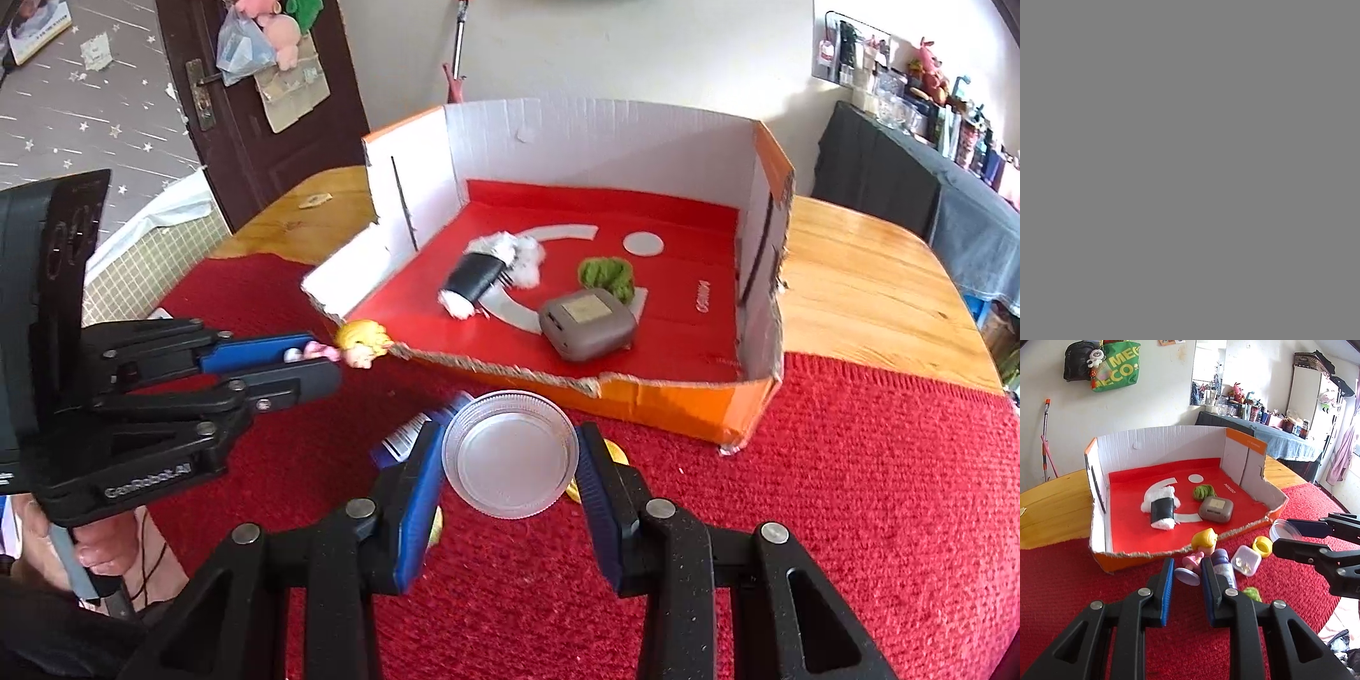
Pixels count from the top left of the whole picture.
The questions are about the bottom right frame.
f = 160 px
1. Which object, the green yarn ball at (x=1203, y=492) or the small doll at (x=1203, y=542), has more distance to the camera?
the green yarn ball
2. Out of the point at (x=1119, y=424) and the purple bottle at (x=1224, y=567), which one is the farther away?
the point at (x=1119, y=424)
3. Which has the larger distance to the camera, the wooden table at (x=1051, y=502) or the point at (x=1303, y=498)?
the point at (x=1303, y=498)
4. Which sits closer to the camera, the yellow cap at (x=1261, y=547) or the orange cardboard box at (x=1161, y=444), in this frame?
the yellow cap
